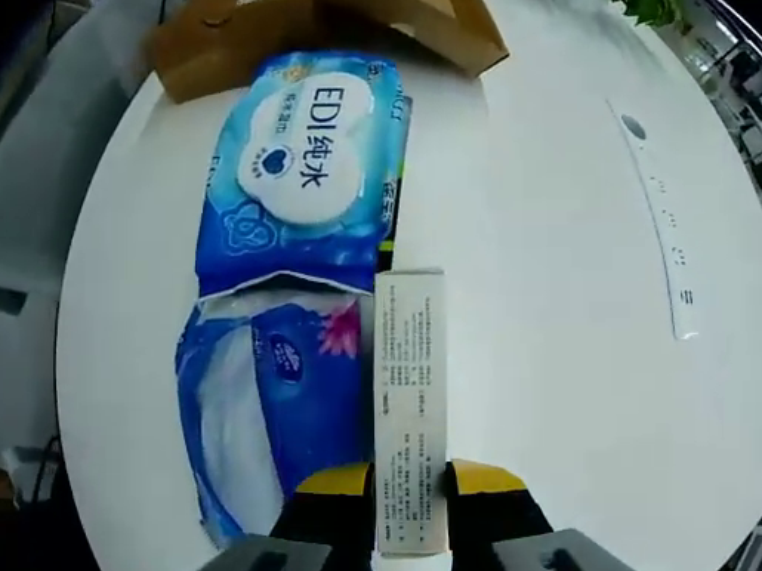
checking depth order, the slim white carton or the white strip nearer the camera?
the slim white carton
With the gripper opened to 0.01 m, will the slim white carton fit between the fingers? Reply YES or NO.
NO
How far is the white strip at [660, 221] to the slim white carton at [412, 406]? Use metres.
0.307 m
